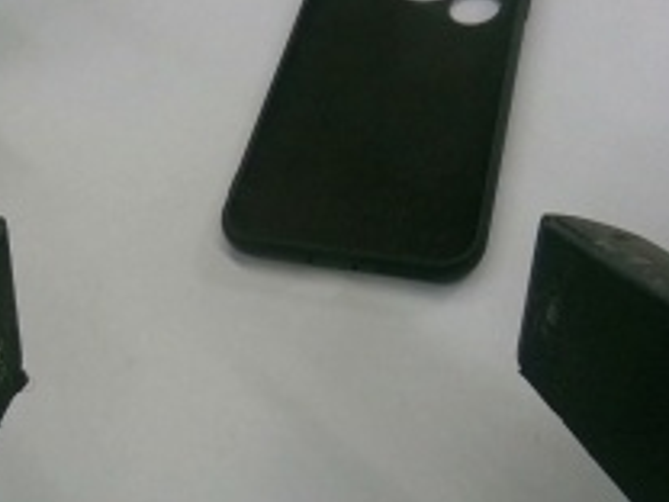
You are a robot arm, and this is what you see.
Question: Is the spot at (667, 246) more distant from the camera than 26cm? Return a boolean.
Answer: false

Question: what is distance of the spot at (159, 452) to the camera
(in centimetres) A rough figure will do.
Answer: 18cm

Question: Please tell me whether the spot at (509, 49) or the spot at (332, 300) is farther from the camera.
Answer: the spot at (509, 49)

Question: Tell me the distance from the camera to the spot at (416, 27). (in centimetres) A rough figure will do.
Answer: 26cm

